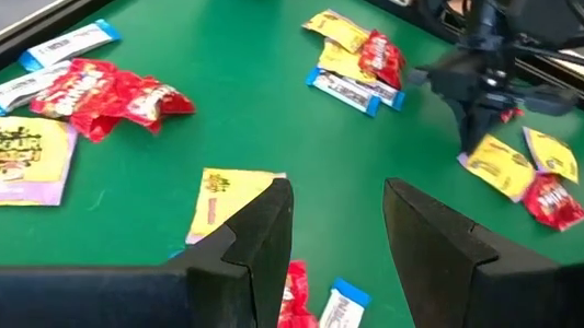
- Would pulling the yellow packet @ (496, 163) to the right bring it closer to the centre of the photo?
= no
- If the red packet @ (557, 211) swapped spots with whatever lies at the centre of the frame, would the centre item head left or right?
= right
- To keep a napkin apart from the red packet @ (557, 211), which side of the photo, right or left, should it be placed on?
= left
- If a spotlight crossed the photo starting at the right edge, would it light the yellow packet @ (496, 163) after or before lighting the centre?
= before
